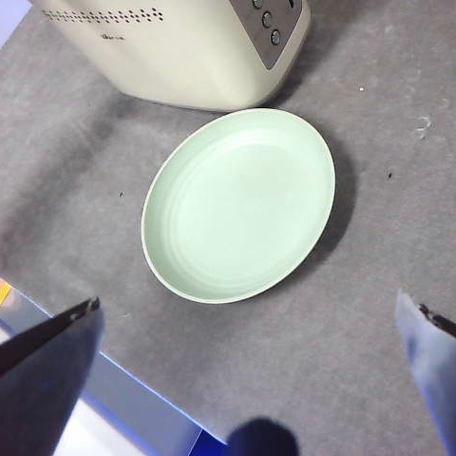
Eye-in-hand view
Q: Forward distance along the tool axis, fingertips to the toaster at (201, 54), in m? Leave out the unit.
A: 0.292
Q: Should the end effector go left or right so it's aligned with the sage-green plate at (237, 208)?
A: left
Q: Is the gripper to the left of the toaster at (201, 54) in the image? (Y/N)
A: N.
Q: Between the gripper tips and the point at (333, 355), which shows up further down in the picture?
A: The point at (333, 355).
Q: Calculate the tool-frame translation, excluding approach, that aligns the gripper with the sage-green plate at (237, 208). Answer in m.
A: 0.015 left, 0.061 down
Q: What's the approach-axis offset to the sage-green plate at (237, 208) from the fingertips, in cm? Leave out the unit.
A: 27.8
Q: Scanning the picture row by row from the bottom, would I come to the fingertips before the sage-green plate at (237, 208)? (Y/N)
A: Y.
